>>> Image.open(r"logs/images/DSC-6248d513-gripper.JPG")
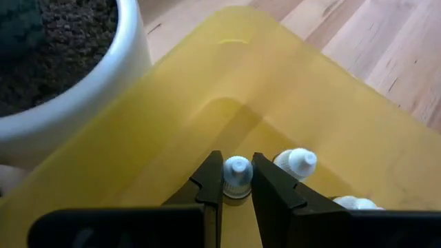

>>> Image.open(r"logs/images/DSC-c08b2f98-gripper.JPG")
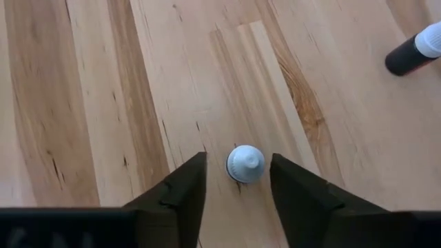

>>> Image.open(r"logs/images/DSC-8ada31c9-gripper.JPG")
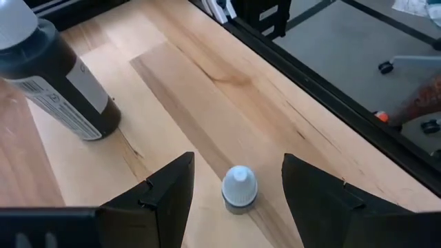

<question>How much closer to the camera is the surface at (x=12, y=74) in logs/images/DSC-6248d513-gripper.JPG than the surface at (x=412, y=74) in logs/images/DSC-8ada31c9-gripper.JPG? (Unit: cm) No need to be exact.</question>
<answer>110 cm</answer>
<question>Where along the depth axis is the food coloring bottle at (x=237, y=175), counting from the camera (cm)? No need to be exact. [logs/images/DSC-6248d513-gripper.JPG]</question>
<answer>9 cm</answer>
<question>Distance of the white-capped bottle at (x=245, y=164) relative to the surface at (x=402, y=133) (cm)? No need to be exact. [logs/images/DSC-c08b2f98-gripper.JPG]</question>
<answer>12 cm</answer>
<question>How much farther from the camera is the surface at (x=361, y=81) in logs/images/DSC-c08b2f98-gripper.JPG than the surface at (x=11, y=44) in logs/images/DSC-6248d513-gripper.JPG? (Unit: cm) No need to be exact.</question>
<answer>8 cm</answer>
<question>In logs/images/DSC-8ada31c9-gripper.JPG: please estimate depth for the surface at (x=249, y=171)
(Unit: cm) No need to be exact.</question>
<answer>11 cm</answer>
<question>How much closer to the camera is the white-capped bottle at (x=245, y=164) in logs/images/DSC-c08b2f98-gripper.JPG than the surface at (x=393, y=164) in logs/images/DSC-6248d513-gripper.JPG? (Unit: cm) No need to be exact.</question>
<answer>6 cm</answer>
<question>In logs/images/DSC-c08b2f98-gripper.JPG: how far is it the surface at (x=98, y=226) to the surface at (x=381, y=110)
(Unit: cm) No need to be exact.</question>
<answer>18 cm</answer>
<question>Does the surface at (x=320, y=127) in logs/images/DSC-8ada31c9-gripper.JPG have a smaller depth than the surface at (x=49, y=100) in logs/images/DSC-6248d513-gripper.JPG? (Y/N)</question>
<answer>N</answer>
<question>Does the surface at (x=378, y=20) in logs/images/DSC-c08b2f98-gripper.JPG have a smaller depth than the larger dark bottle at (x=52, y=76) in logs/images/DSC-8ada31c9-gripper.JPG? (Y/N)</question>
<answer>N</answer>
